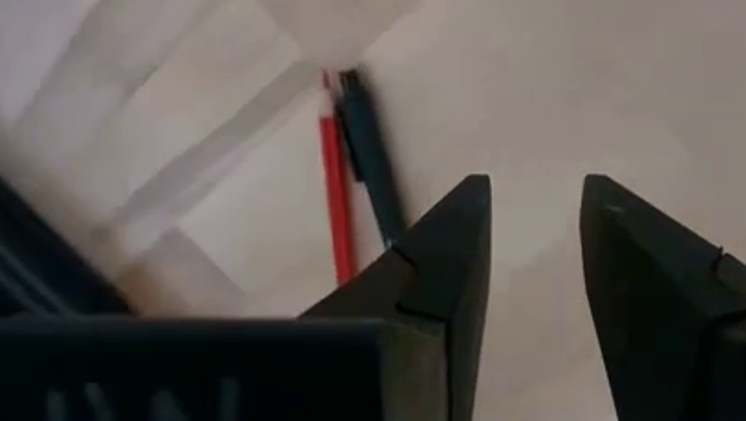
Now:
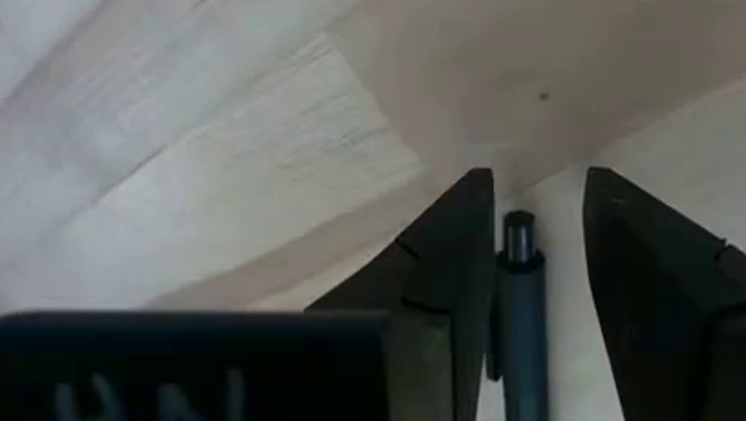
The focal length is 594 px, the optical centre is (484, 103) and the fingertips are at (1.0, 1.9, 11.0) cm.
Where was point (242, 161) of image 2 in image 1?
[203, 62]
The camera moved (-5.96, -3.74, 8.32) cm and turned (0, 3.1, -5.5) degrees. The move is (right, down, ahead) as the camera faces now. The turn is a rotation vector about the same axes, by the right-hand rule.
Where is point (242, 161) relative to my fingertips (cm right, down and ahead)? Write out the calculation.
In image 1: (203, 62)
Lens distortion: small
Corrected for the turn = (203, 62) rotated by (0, -3.1, 5.5) degrees = (168, 32)
Parallax in y = 32 − 161 = -129 px
Pixels from centre = 32 − 103 = -71 px
Depth = (focal length × move down − pixels from centre × move ahead) ÷ parallax = (594 × (-3.74) − (-71) × 8.32) ÷ (-129) = (-2221.56 − (-590.72)) ÷ (-129) = -1630.84 ÷ (-129) = 12.6 cm
Right of the camera = (x − centre x) × depth ÷ focal length = (242 − 484) × 12.6 ÷ 594 = -5.1 cm
Down from the camera = (y − centre y) × depth ÷ focal length = (161 − 103) × 12.6 ÷ 594 = 1.2 cm
From the fingertips = (right, down, depth) − fingertips = (-5.1, 1.2, 12.6) − (1.0, 1.9, 11.0) = (-6.1, -0.7, 1.6) cm
Between the fingers? no
